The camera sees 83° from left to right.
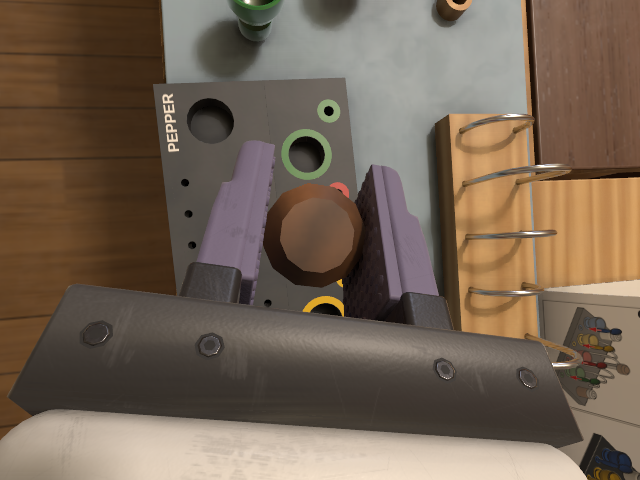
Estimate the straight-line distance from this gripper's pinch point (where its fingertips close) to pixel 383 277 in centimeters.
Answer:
5.0

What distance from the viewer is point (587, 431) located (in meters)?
0.33

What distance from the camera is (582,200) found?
0.38m

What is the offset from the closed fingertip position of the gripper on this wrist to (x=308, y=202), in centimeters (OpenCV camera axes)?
(-0.1, 0.5, -2.7)

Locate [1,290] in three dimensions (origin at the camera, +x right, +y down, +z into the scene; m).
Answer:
(-0.837, 0.133, 0.943)

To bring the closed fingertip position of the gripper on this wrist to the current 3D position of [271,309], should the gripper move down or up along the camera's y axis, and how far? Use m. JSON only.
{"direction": "down", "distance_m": 0.029}

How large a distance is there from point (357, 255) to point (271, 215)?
1.12 inches

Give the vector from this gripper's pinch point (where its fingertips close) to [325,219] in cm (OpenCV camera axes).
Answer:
(0.4, 1.0, -2.6)

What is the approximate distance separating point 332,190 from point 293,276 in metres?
0.03

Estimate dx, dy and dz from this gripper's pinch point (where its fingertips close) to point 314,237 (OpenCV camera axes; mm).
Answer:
(1, 15, -27)

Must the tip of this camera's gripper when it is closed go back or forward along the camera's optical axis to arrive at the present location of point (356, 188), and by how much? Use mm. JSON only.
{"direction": "forward", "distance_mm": 167}

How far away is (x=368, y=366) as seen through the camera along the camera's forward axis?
0.07m

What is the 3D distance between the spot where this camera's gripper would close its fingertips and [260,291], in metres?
0.17

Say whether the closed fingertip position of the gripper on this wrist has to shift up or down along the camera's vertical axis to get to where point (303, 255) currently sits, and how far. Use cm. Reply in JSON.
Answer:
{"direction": "down", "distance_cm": 2.1}

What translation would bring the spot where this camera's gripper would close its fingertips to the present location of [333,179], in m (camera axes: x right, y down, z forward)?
(0.014, -0.033, 0.164)

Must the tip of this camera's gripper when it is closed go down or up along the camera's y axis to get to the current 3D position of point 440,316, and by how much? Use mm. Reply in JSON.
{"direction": "down", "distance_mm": 34}

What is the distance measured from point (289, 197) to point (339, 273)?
2.7 cm

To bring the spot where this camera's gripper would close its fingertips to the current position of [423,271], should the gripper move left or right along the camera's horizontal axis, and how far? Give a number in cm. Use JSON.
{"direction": "right", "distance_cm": 2.9}

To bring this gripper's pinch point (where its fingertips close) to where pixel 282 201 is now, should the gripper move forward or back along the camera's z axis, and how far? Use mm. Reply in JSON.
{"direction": "back", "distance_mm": 25}

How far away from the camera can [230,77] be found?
0.997 feet
